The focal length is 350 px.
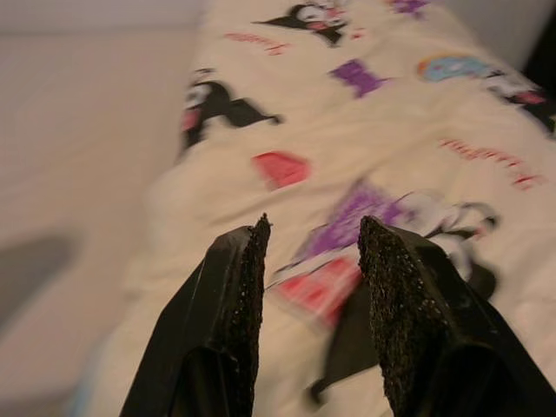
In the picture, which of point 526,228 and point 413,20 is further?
point 413,20

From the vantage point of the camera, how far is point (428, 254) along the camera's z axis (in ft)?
0.250

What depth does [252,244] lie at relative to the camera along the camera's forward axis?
0.088m

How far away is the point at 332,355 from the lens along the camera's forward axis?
0.937 ft

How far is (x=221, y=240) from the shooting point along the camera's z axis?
8.7 cm

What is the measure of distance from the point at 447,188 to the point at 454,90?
26.5 centimetres

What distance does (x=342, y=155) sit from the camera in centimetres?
45.6

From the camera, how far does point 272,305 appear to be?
30.6 centimetres

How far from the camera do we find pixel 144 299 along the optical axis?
0.321 m

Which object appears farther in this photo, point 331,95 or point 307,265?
point 331,95

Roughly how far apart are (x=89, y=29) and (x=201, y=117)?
1.944ft

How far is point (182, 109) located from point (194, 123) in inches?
4.42

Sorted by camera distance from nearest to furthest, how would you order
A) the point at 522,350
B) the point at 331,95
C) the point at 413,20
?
1. the point at 522,350
2. the point at 331,95
3. the point at 413,20

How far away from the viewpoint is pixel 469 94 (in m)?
0.584

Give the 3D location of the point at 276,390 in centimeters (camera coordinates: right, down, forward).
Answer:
(-0.1, 14.0, 26.9)

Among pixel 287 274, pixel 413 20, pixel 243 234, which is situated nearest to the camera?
pixel 243 234

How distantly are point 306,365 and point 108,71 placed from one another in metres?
0.779

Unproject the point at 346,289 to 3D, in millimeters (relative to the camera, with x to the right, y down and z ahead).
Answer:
(60, 74, 314)

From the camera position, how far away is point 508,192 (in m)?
0.415

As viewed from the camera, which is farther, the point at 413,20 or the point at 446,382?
the point at 413,20

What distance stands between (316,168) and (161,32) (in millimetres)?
676

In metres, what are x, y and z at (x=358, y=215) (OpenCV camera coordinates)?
(0.085, 0.010, 0.378)

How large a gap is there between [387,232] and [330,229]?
0.277 metres
